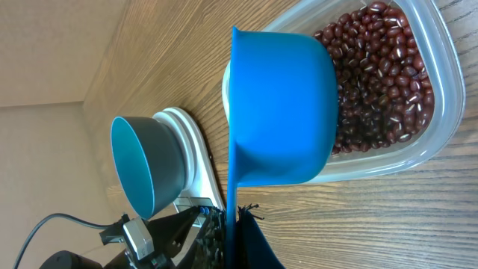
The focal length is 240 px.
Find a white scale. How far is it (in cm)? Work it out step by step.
Location: (199, 194)
Edge pixels: (170, 108), (198, 204)
Size in pixels = √((198 − 170)² + (204 − 108)²) = 100 px
True size ≈ 17.0 cm
Depth = focal length × true size ÷ size in pixels = 240 × 17.0 ÷ 100 = 40.8 cm
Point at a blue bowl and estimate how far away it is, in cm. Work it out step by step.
Location: (145, 146)
Edge pixels: (133, 116), (164, 207)
Size in pixels = √((164 − 133)² + (207 − 116)²) = 96 px
True size ≈ 13.9 cm
Depth = focal length × true size ÷ size in pixels = 240 × 13.9 ÷ 96 = 34.8 cm
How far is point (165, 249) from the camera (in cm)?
36.1
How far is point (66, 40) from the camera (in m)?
0.579
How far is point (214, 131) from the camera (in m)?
0.369
